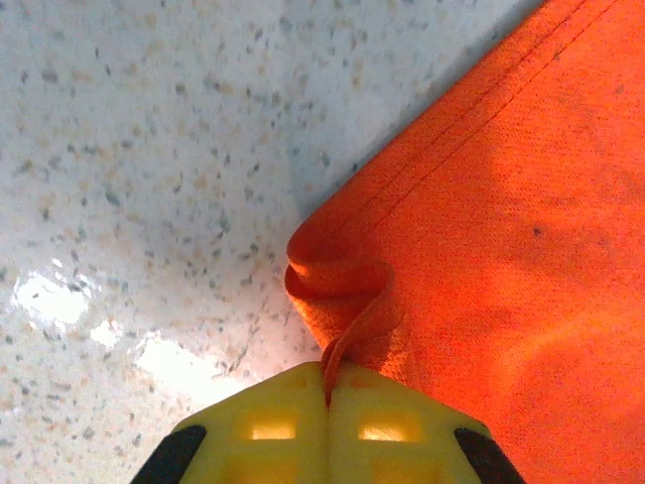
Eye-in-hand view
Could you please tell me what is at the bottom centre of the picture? Yellow gripper fingers
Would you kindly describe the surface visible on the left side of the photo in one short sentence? It is a pale, shiny surface with small dark and tan speckles.
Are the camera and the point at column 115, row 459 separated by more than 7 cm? yes
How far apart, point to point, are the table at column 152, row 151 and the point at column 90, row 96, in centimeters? 1.8 cm
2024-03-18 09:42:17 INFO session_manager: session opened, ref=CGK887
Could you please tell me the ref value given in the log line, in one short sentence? The ref value in the log line is CGK887.
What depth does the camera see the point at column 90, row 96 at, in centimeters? 9.2 cm
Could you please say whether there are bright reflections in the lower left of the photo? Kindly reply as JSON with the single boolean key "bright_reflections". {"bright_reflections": true}
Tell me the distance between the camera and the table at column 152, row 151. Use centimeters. 9.8 cm
